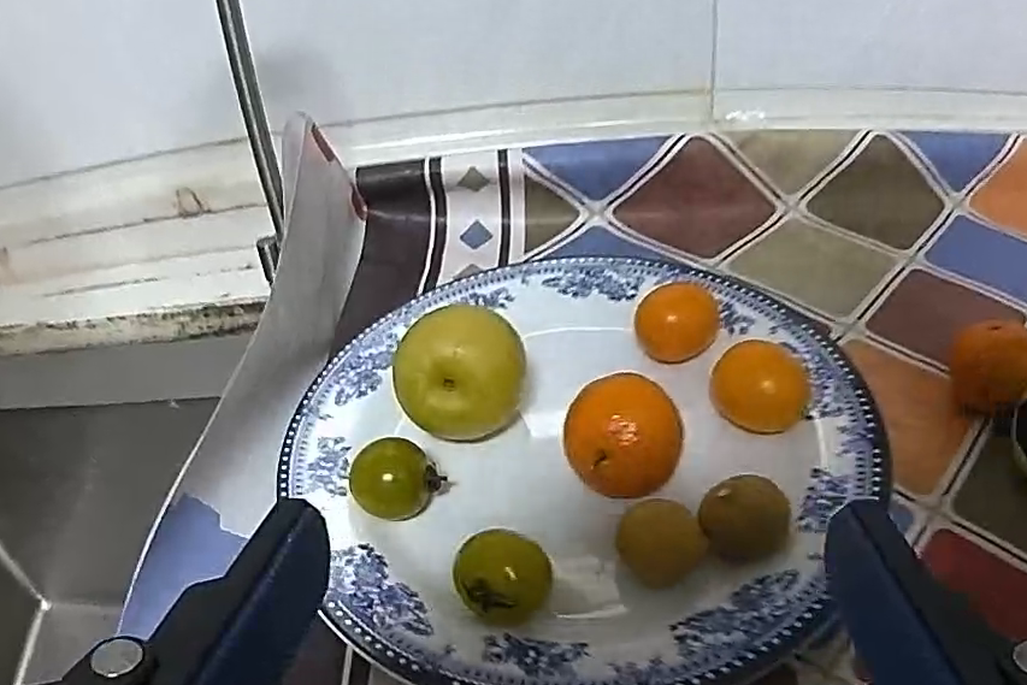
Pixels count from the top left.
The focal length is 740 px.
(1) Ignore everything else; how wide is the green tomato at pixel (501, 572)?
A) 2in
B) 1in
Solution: B)
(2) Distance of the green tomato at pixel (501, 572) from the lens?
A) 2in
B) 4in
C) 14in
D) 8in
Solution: D)
